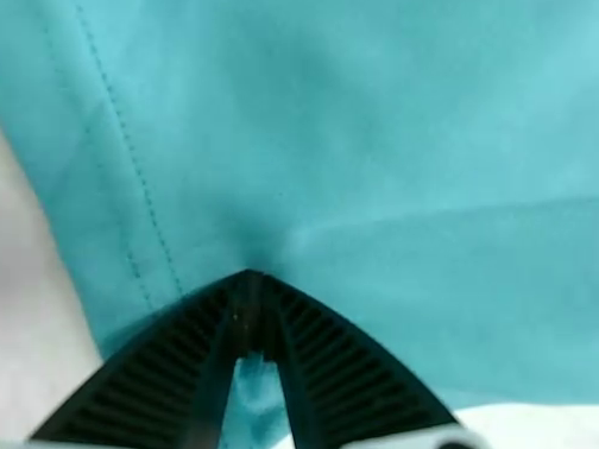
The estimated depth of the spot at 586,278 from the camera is 13.1 cm.
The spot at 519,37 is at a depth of 11.0 cm.
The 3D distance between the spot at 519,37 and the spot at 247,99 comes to 5.7 cm.
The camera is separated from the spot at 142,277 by 11.2 cm.
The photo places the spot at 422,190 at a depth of 12.0 cm.
